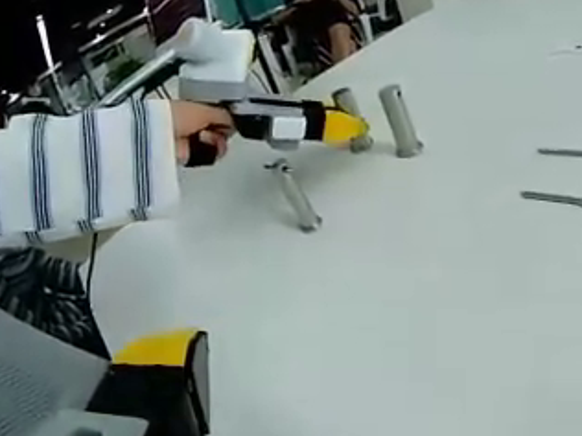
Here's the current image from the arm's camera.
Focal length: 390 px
camera to the spot at pixel (349, 330) distance pls
(A) 42 centimeters (B) 81 centimeters (C) 11 centimeters (D) 22 centimeters
(D)
whether the spot at pixel (413, 328) is farther from the viewer than the spot at pixel (546, 133)
(A) No (B) Yes
(A)
Find the distance between the spot at pixel (546, 133) and the spot at pixel (380, 289).
(A) 19 centimeters (B) 37 centimeters
(A)
Is it the spot at pixel (533, 159) or the spot at pixel (129, 146) that's closer to the camera?
(A) the spot at pixel (129, 146) (B) the spot at pixel (533, 159)
(B)
Can you tell if the spot at pixel (501, 252) is more than 50 centimeters away from the camera?
(A) Yes (B) No
(B)
What's the range from the camera to the spot at pixel (380, 289)?
(A) 16 centimeters (B) 23 centimeters (C) 33 centimeters
(B)
how far is it the spot at pixel (349, 330) to the spot at pixel (501, 252)
(A) 21 centimeters (B) 10 centimeters
(B)
